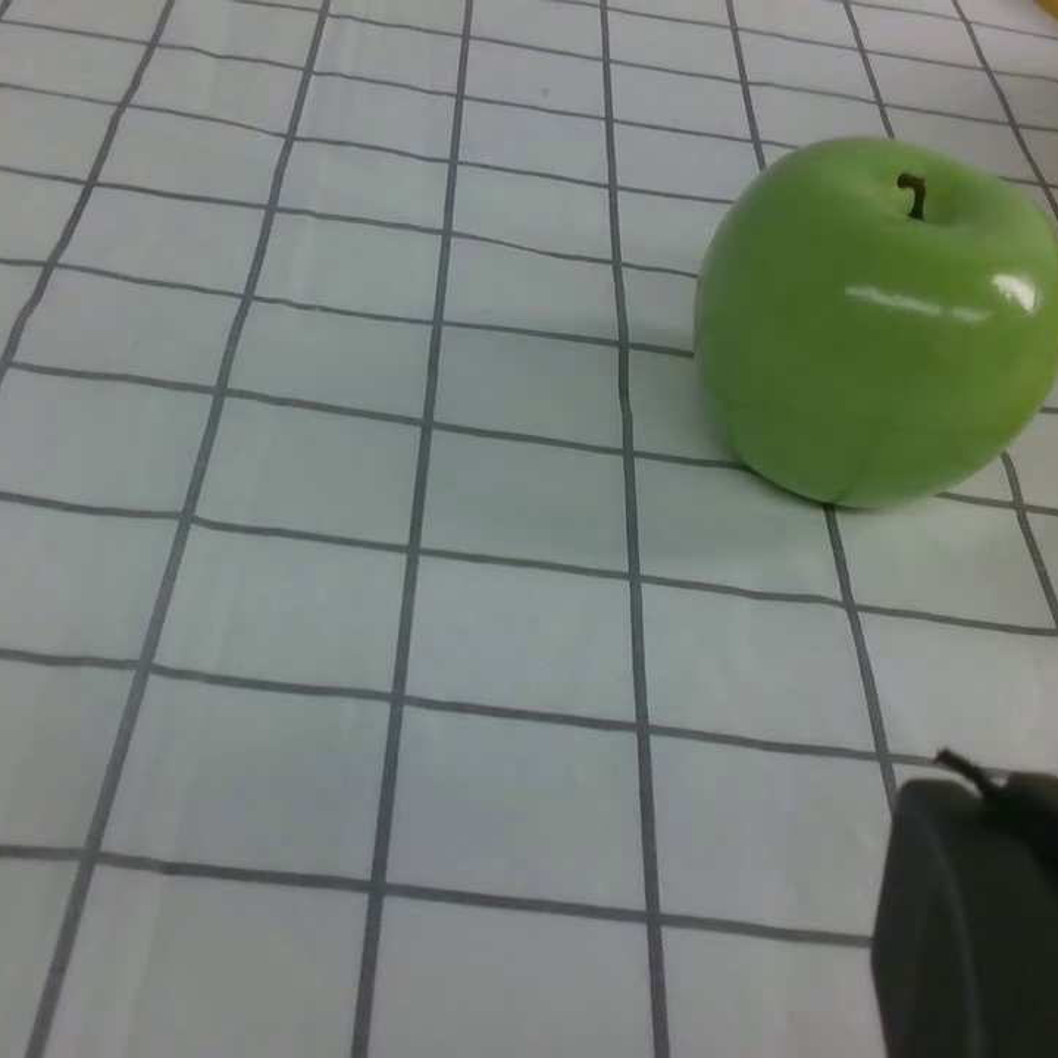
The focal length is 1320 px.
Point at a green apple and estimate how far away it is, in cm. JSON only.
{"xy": [885, 276], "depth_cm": 27.3}
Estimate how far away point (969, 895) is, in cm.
9.5
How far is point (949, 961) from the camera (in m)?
0.095
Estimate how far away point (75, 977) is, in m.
0.214
